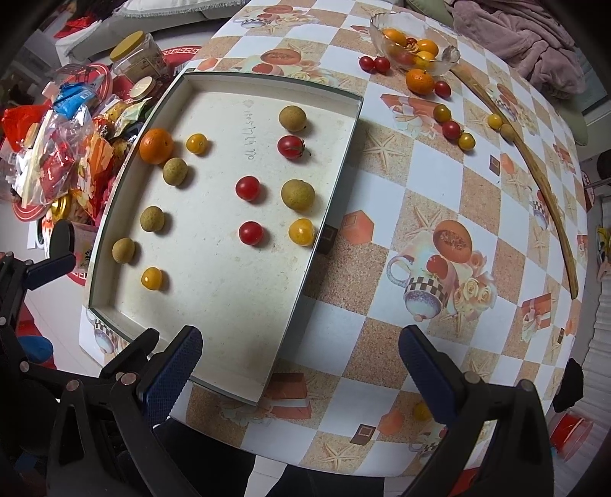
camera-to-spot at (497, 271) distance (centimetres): 20
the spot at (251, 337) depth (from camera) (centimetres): 20
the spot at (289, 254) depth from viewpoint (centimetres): 20
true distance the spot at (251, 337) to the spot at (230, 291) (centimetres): 5
